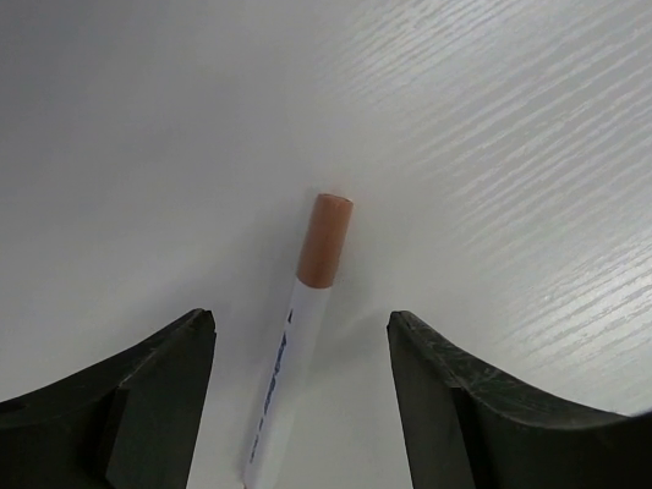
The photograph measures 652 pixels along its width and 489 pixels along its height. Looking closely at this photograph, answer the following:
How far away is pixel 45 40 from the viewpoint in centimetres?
16.1

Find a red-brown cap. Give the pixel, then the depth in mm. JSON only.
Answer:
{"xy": [324, 242], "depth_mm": 158}

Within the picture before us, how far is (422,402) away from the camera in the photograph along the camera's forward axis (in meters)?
0.103

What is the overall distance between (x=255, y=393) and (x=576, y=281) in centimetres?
12.0

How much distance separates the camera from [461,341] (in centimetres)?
16.7

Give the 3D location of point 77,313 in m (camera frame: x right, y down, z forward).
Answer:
(-0.095, 0.026, 0.179)

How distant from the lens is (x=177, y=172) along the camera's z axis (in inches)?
6.50

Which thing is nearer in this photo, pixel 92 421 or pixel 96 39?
pixel 92 421

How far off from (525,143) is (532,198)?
1.8 cm

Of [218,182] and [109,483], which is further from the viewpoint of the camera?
[218,182]

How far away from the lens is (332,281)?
16.2 cm

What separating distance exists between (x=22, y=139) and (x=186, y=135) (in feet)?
0.200

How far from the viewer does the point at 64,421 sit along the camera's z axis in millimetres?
64

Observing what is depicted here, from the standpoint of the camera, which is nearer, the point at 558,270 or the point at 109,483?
the point at 109,483

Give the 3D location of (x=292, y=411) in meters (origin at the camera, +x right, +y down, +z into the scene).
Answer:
(-0.012, 0.063, 0.178)

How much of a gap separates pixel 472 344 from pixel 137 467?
0.388ft

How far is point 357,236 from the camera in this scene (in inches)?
6.43

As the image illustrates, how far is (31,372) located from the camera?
0.186 meters
